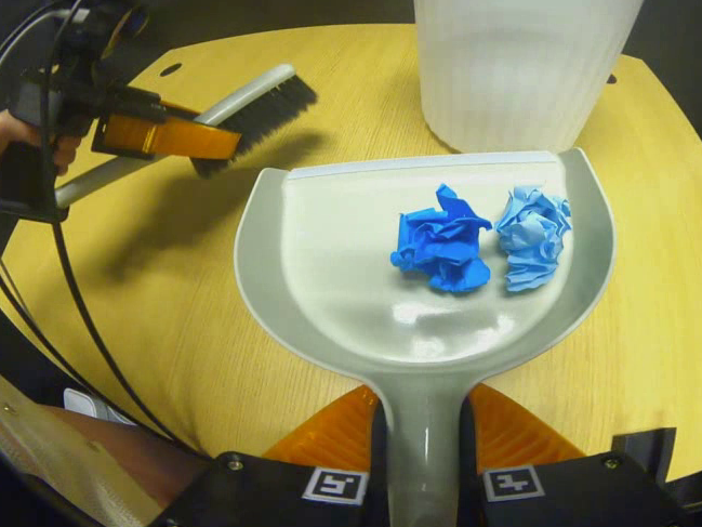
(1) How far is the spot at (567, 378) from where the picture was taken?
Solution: 170 mm
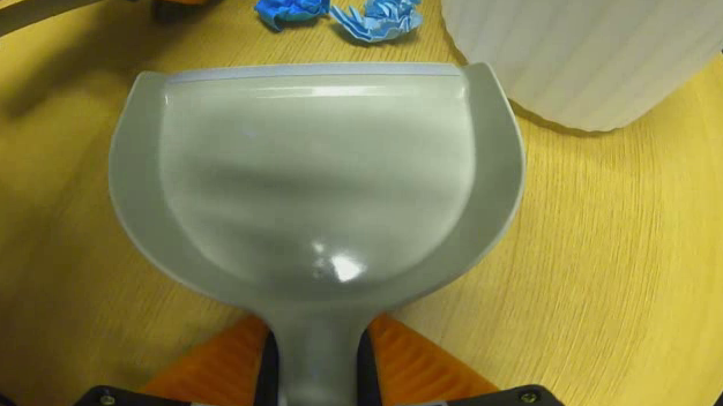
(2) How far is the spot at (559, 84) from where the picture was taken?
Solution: 183 mm
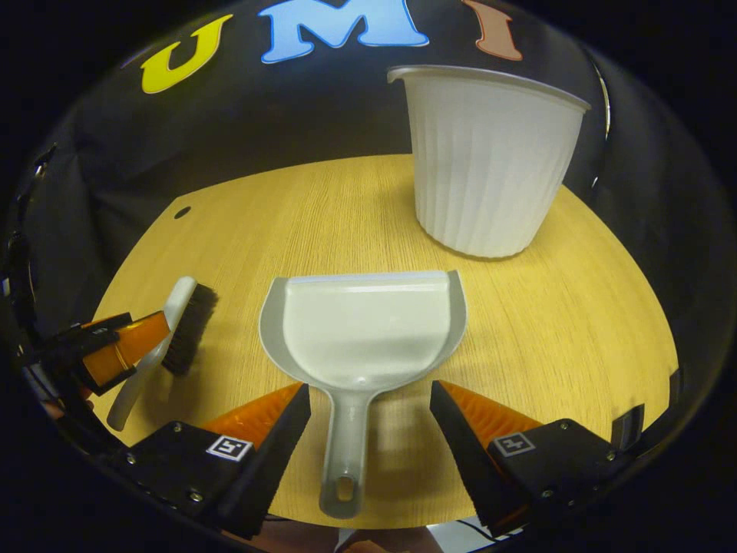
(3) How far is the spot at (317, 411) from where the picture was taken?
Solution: 184 mm
